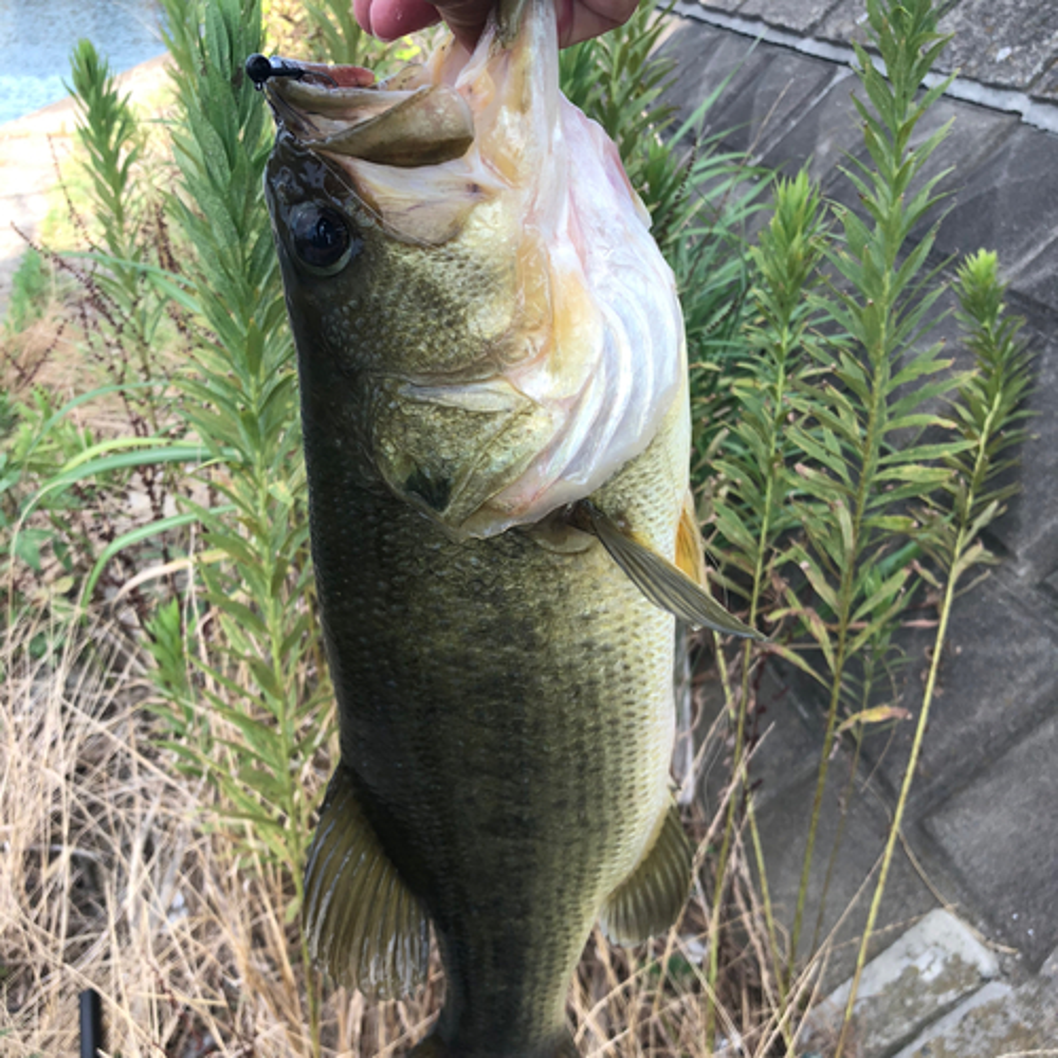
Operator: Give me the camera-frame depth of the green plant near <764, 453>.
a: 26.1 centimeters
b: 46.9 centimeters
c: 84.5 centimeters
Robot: c: 84.5 centimeters
